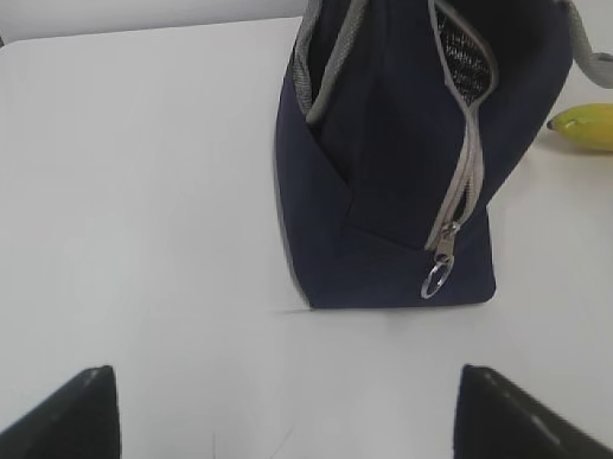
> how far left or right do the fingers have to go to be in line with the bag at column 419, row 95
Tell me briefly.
Probably 7.5 centimeters right.
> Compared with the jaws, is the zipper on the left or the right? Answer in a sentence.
For the zipper, it's right.
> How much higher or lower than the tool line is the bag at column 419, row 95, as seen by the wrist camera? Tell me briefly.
Roughly 4.4 centimeters up.
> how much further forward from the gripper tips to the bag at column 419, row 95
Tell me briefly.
20.9 centimeters along the approach axis.
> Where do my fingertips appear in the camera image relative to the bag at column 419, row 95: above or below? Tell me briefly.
The fingertips appear below the bag at column 419, row 95 in the camera image.
